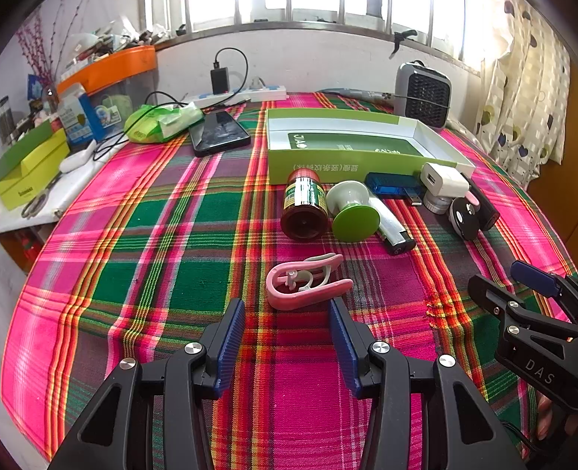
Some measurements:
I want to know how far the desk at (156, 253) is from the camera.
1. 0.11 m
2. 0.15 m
2
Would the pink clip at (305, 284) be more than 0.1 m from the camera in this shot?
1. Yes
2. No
1
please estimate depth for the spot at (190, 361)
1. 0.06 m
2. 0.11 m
1
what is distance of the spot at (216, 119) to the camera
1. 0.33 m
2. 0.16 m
1
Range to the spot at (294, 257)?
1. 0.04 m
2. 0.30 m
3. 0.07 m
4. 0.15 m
4
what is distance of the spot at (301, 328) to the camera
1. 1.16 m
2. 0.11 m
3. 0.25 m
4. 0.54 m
2
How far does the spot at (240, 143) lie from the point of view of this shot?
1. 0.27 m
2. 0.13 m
1
